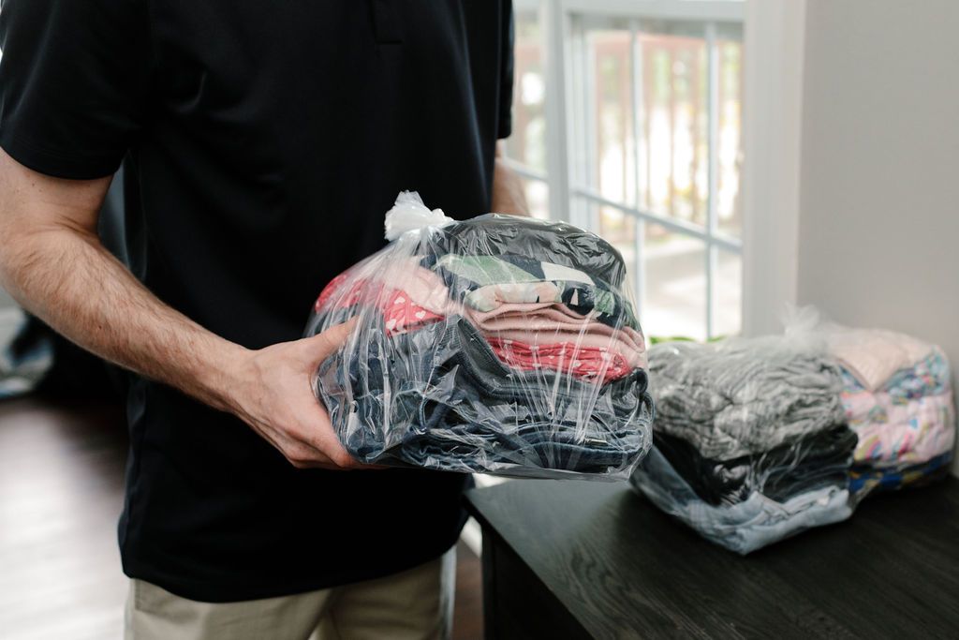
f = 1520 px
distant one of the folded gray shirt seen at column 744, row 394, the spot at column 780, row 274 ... The spot at column 780, row 274.
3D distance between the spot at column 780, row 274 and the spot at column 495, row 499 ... 0.52 m.
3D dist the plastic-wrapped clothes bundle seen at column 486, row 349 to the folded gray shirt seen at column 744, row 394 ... 0.42 m.
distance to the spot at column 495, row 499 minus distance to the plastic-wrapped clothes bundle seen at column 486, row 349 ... 0.44 m.
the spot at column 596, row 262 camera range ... 1.45 m.
